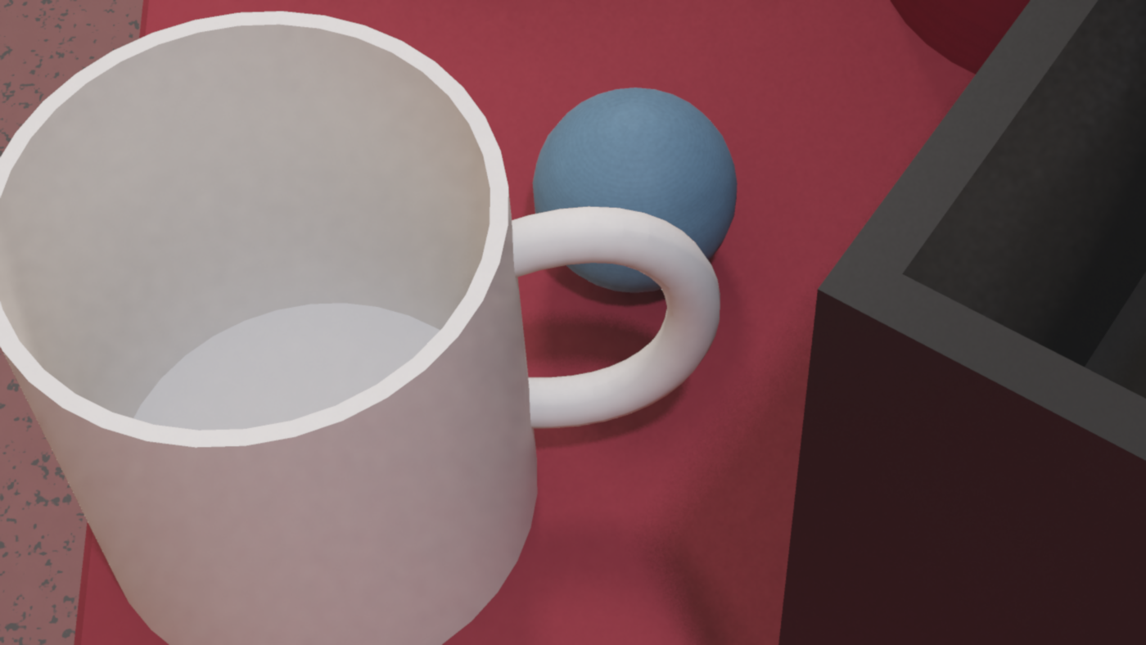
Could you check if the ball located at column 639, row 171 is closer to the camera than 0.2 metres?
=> Nope.
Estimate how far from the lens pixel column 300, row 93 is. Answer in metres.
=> 0.386 metres.
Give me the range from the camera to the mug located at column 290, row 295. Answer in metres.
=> 0.441 metres.
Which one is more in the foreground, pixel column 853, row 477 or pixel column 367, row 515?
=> Pixel column 853, row 477.
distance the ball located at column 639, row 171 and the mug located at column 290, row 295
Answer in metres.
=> 0.081 metres.
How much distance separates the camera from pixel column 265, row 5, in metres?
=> 0.497 metres.
